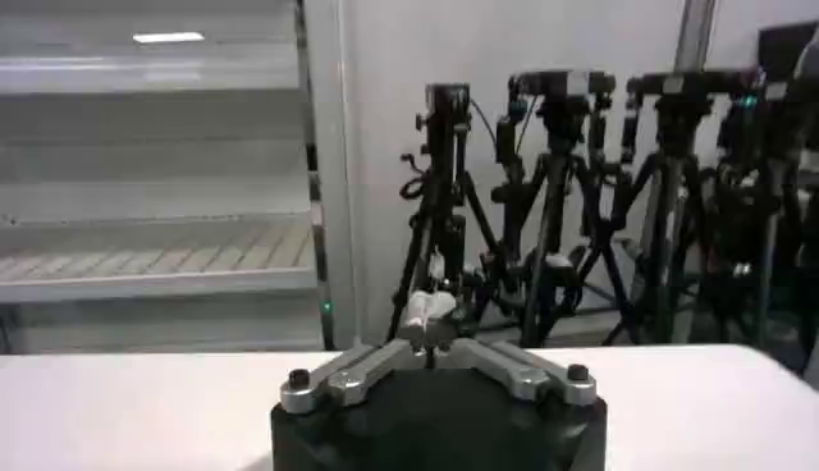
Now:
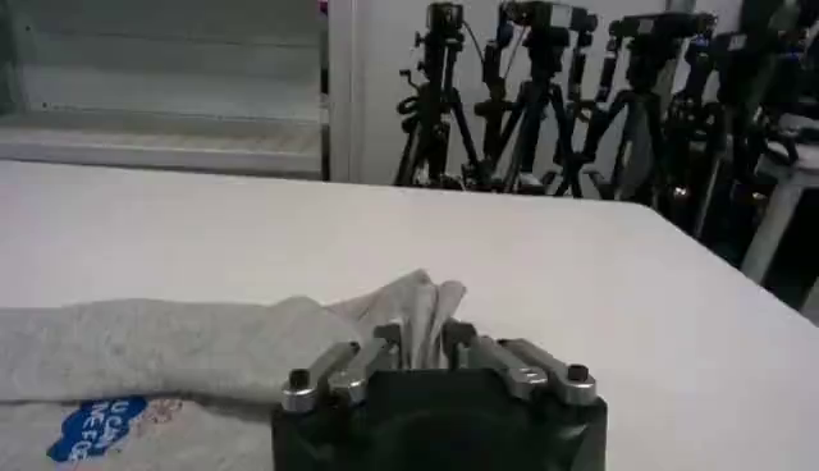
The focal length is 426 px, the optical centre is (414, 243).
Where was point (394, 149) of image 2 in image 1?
[399, 229]
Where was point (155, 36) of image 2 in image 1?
[129, 139]
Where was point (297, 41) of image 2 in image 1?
[284, 130]
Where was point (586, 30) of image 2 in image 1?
[603, 91]
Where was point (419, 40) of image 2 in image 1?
[420, 122]
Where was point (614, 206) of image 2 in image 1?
[716, 357]
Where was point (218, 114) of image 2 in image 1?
[202, 214]
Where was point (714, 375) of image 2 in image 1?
out of view
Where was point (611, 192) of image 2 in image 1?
[653, 270]
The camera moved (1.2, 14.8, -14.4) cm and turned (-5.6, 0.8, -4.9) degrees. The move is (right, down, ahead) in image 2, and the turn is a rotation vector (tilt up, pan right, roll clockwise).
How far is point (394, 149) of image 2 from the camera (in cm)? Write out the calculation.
Match in image 1: (399, 229)
Lens distortion: small
With the camera's turn undone = (399, 229) rotated by (5.6, -0.8, 4.9) degrees = (396, 186)
Disparity in y = 186 - 149 = 37 px
Pixels from centre = 186 - 243 = -57 px
Depth = (focal length × move down - pixels from centre × move ahead) / disparity = (426 × 14.8 - (-57) × (-14.4)) / 37 = (6304.8 - 820.8) / 37 = 5484 / 37 = 148.2 cm
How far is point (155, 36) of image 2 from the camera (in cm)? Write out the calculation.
Match in image 1: (129, 139)
Lens distortion: small
With the camera's turn undone = (129, 139) rotated by (5.6, -0.8, 4.9) degrees = (123, 67)
Disparity in x = 123 - 155 = -32 px
Pixels from centre = 123 - 414 = -291 px
Depth = (focal length × move right - pixels from centre × move ahead) / disparity = (426 × 1.2 - (-291) × (-14.4)) / (-32) = (511.2 - 4190.4) / (-32) = -3679.2 / (-32) = 115.0 cm
